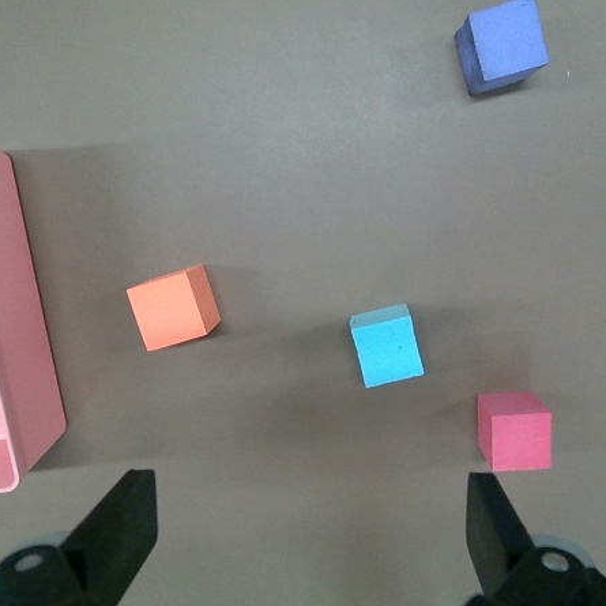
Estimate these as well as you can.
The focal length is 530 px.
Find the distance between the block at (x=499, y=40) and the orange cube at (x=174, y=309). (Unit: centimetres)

37.6 cm

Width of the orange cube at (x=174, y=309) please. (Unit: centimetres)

Around 7.4 cm, I'd say.

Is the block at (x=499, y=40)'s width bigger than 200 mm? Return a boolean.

false

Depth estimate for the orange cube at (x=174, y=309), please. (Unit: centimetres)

Its depth is about 49.0 cm.

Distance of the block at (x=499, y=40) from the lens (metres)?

0.454 m.

